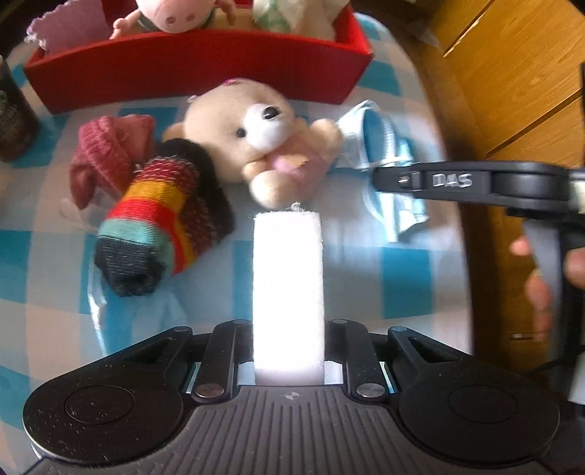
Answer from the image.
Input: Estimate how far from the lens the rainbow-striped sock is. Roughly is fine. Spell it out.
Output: one hundred fifteen millimetres
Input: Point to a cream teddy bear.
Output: (264, 147)
